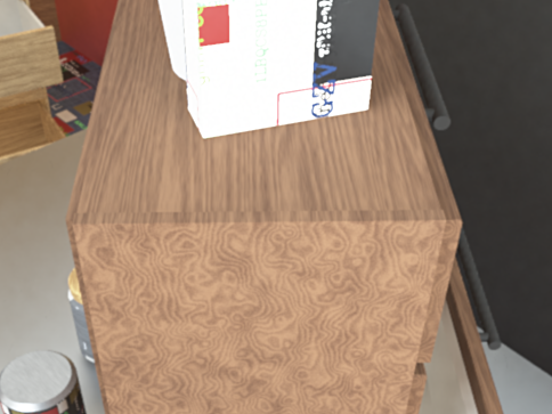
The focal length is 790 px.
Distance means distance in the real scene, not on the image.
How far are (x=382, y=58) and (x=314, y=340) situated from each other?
0.555ft

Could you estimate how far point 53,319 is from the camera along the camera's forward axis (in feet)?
2.937

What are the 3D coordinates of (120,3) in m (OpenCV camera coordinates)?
(-0.095, -0.124, 0.497)

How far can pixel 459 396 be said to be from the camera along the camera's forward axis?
58.2 centimetres

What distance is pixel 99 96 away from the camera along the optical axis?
41.4 centimetres

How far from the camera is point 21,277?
94.7 centimetres

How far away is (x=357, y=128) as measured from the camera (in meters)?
0.397

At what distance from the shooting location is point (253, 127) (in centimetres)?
39.2

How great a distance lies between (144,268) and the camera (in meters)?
0.352

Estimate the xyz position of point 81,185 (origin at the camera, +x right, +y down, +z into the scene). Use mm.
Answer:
(-85, -9, 356)

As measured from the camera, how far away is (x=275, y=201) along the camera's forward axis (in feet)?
1.149

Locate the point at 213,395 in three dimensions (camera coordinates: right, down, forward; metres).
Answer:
(-0.032, 0.098, 0.410)

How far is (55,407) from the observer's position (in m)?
0.665
